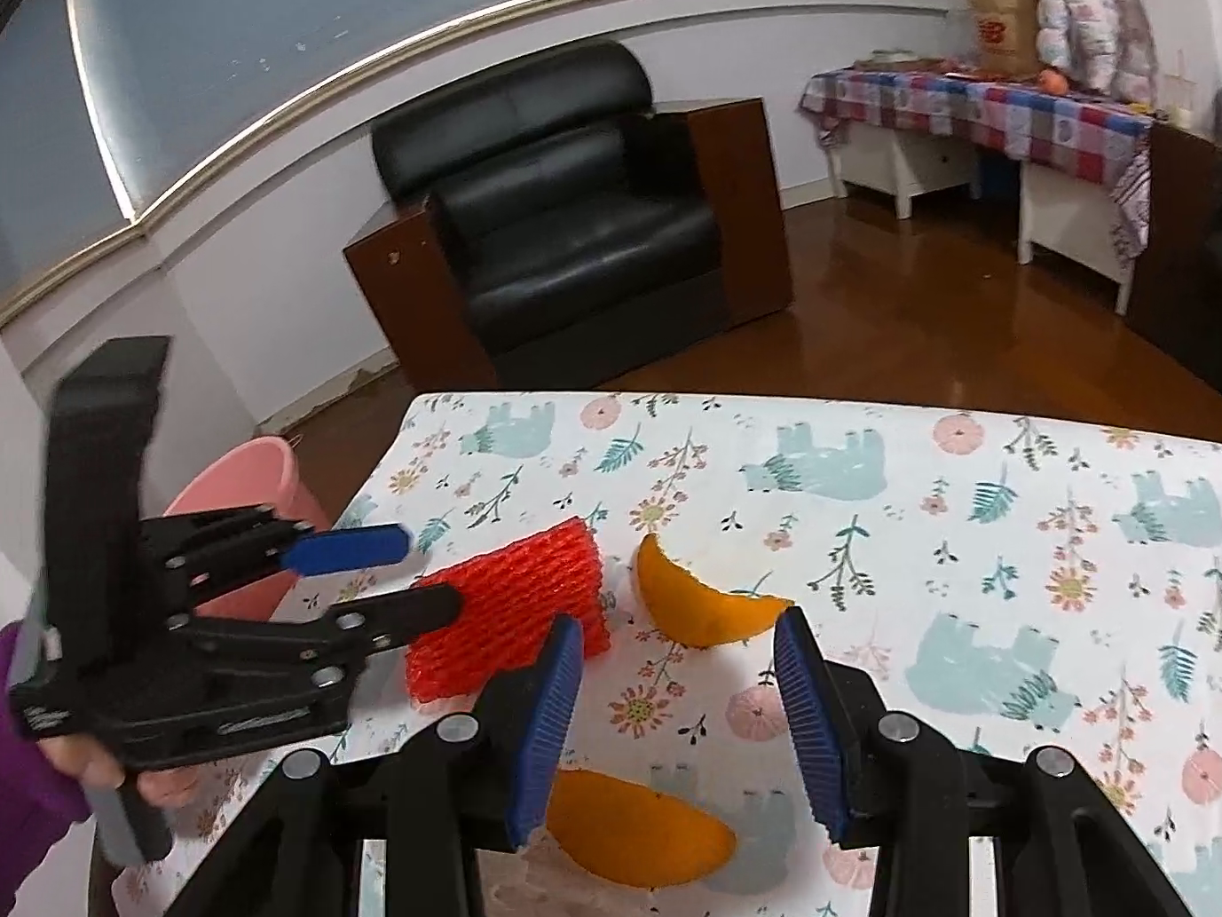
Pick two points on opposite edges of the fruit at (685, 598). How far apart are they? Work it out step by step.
Real size ≈ 5.0 cm
Opposite edges: (635, 574), (757, 633)
Size in the image = √((757 − 635)² + (633 − 574)²) = 136 px
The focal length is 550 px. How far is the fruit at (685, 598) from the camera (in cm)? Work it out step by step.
Depth = focal length × real size / size in the image = 550 × 5.0 / 136 = 20.2 cm
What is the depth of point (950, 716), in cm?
15.4
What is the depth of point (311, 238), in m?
1.328
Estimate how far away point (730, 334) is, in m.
1.307
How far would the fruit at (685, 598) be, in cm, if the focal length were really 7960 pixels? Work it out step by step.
Depth = focal length × real size / size in the image = 7960 × 5.0 / 136 = 292.6 cm
